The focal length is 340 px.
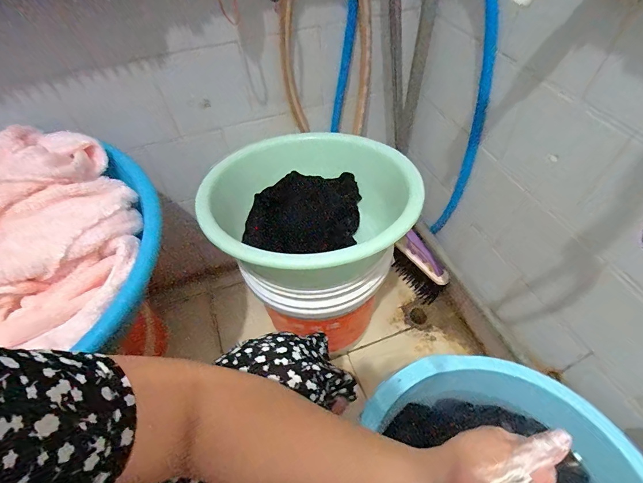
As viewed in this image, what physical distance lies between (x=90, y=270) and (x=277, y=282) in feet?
0.82

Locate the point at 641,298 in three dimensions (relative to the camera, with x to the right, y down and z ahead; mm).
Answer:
(399, 71, 422)

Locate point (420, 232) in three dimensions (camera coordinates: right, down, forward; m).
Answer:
(0.254, -0.023, 0.869)

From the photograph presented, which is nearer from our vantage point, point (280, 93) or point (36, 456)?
point (36, 456)

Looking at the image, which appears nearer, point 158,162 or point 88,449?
point 88,449

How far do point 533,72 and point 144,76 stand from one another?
0.62 metres

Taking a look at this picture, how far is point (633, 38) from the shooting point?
0.35 metres

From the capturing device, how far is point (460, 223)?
751 mm

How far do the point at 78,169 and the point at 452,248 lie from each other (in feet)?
2.44

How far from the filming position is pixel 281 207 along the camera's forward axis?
604mm

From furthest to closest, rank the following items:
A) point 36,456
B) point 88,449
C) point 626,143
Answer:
point 626,143, point 88,449, point 36,456

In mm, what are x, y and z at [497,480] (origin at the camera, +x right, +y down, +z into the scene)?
(125, 170, 241)

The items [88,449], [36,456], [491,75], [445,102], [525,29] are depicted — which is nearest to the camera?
[36,456]

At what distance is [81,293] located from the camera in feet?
1.33

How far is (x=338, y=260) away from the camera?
0.44 m

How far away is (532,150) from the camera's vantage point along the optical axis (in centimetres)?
52.9

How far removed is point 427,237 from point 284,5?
1.944 feet

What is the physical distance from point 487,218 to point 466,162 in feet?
0.38

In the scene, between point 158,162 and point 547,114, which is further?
point 158,162

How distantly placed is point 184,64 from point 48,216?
0.34 meters

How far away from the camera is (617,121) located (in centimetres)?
39.1

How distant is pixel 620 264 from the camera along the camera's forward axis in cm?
43.5

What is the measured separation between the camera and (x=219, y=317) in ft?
3.24
